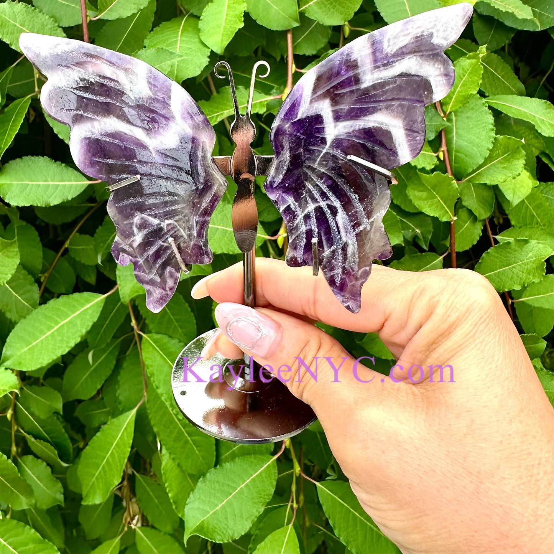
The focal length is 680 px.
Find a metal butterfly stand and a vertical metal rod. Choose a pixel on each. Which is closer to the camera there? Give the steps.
Metal butterfly stand: at (255, 385), depth ≈ 27.0 cm
Vertical metal rod: at (249, 292), depth ≈ 24.3 cm
Compare the depths: 24.3 < 27.0
Answer: vertical metal rod
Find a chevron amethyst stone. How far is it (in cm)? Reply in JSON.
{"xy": [359, 127], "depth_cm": 19.2}
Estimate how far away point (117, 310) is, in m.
0.29
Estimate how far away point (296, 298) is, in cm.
26.9
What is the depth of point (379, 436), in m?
0.22
